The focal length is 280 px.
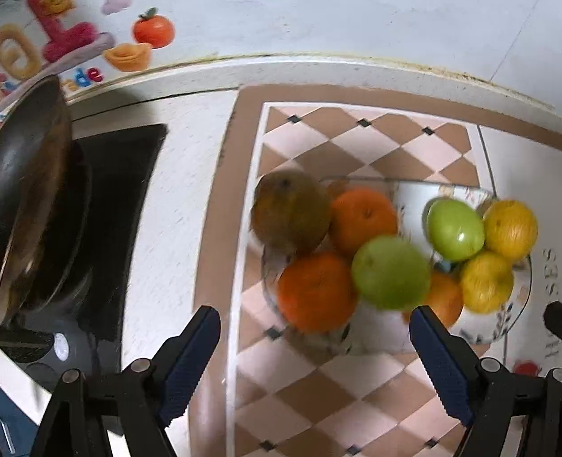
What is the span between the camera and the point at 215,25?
0.25 m

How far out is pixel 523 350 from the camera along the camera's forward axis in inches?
7.55

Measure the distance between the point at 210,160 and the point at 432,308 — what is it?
0.27 meters

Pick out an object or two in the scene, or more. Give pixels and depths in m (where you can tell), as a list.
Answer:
- dark frying pan [20, 206]
- black stove [118, 215]: 0.295 m
- green apple [389, 271]: 0.160 m
- plate [514, 313]: 0.187 m

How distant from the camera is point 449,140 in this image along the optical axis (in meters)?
0.28

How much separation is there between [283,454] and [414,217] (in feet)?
0.89

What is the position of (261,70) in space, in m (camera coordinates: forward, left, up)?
(0.308, 0.029, 0.201)

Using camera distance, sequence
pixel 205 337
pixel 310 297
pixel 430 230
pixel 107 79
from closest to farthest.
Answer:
pixel 205 337 → pixel 310 297 → pixel 430 230 → pixel 107 79

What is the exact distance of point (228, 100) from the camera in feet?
1.09

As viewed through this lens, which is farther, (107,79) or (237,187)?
(107,79)

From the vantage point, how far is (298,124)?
1.007ft

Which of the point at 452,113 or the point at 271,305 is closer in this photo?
the point at 271,305

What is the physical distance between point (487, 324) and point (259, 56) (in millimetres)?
399

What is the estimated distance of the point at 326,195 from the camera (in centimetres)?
19.6

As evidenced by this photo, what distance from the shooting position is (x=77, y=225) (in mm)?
235

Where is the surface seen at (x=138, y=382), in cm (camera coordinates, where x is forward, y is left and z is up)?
(6.5, 4.4, -4.5)

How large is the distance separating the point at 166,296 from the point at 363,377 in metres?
0.21

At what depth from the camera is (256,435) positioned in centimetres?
21.0
